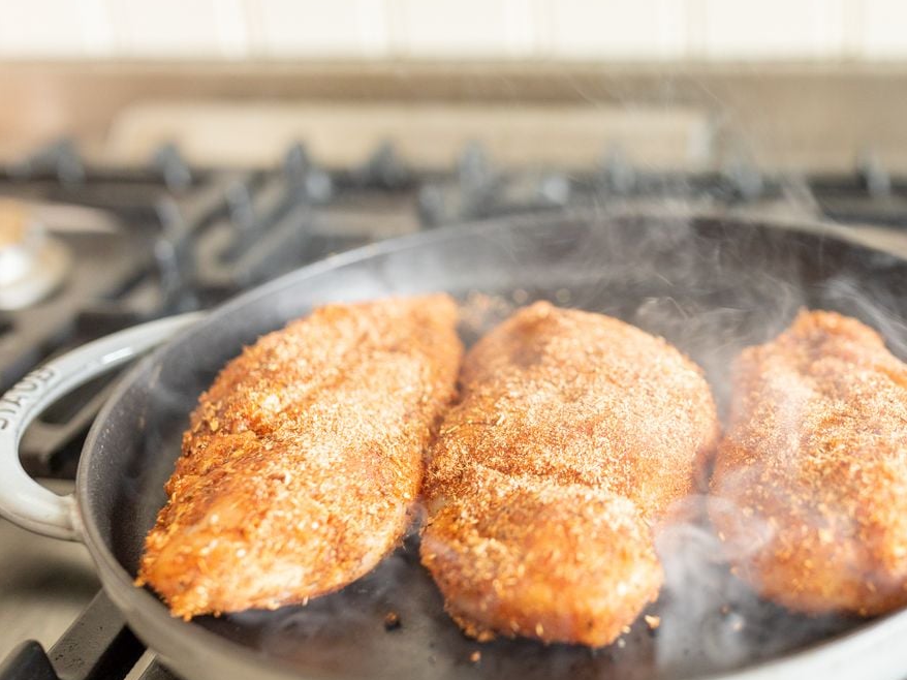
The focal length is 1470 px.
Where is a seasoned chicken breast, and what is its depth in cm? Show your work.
Position in the image: (562, 475)
Edge pixels: (503, 635), (617, 319)
Apparent size = sqrt((617 - 503)^2 + (635 - 319)^2) = 336 px
True size ≈ 10.7 cm
Distance = focal length * true size / apparent size = 1470 * 10.7 / 336 = 46.8 cm
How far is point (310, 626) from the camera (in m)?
0.433
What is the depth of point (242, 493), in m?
0.443
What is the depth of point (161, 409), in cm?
51.7
